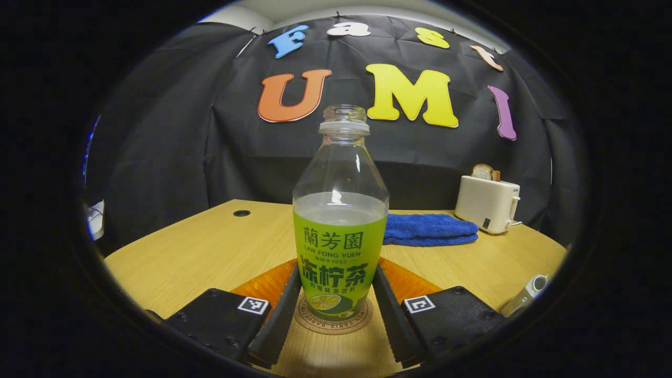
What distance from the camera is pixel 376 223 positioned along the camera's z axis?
89mm

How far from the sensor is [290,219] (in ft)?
1.37

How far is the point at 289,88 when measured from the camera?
1.619 feet

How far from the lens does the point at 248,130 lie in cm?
52.4

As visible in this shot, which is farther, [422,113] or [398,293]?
[422,113]

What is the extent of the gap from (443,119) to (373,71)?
1.022 ft

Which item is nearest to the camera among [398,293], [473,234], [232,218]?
[398,293]

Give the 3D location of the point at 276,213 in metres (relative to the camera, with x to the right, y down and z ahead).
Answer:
(-0.169, 0.068, 0.447)

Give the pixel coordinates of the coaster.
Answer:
(333, 326)

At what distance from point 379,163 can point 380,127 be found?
0.13 metres

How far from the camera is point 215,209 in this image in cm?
43.6

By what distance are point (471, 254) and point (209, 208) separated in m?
0.89

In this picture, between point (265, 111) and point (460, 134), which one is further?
point (265, 111)

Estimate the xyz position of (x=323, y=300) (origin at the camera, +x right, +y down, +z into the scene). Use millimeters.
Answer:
(-10, 91, 100)

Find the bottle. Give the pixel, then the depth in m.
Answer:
[340,231], 0.083 m

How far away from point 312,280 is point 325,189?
70mm

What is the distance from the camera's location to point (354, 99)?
1.542ft

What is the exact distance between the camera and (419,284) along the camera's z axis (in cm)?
8.6

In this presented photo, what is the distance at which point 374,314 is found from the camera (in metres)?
0.13
